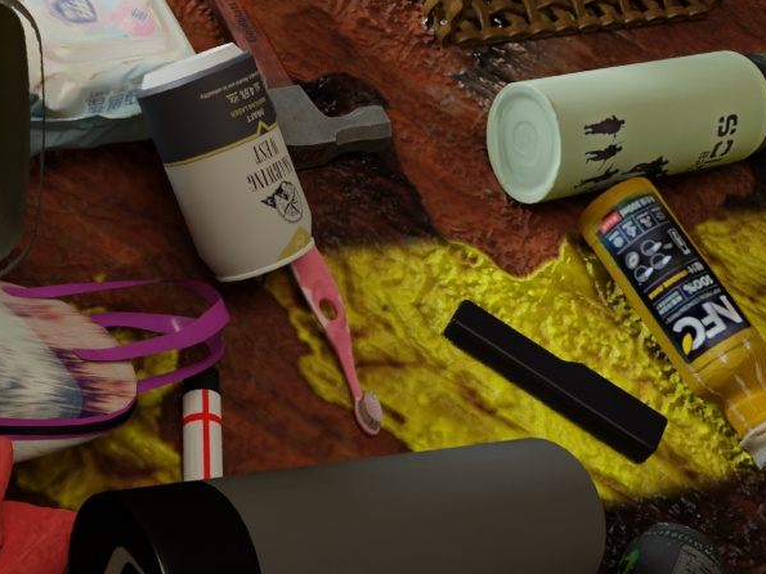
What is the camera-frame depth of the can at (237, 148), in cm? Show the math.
Opposite edges: (187, 57), (271, 272)
Physical span parallel to the image plane ≈ 12.3 cm
Span in the image = sqrt((271 - 187)^2 + (272 - 57)^2) = 231 px
Focal length ≈ 1180 px
Depth = focal length * physical span / span in the image = 1180 * 12.3 / 231 = 62.8 cm
